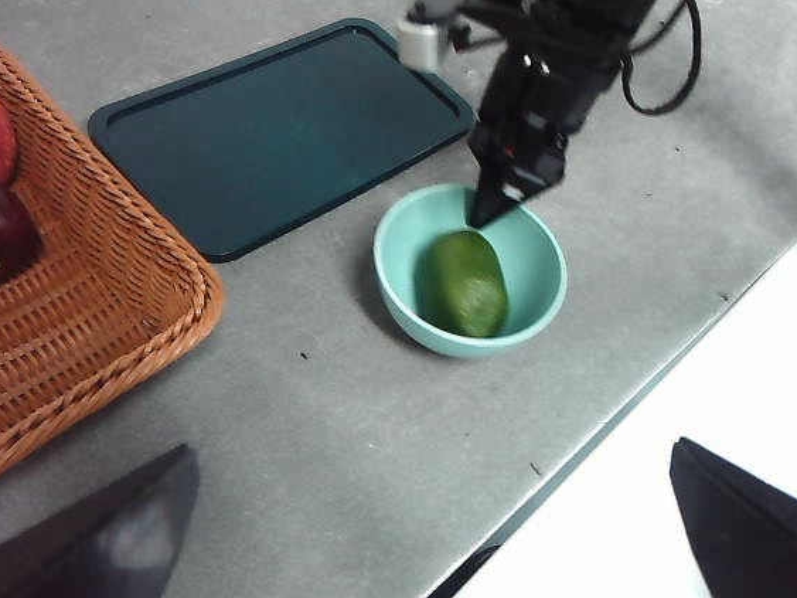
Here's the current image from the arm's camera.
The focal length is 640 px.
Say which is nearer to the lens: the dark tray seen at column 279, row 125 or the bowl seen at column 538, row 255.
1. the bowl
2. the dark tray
1
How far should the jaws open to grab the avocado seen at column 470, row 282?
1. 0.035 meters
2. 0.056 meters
2
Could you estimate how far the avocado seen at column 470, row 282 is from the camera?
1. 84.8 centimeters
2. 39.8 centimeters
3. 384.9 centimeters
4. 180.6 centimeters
2
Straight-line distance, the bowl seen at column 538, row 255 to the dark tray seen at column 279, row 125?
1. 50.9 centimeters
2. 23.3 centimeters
2
